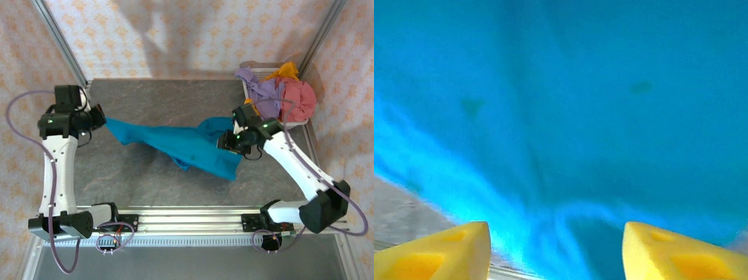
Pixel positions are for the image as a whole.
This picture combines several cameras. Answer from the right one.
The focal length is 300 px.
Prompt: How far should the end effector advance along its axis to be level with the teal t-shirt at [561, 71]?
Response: approximately 0.140 metres

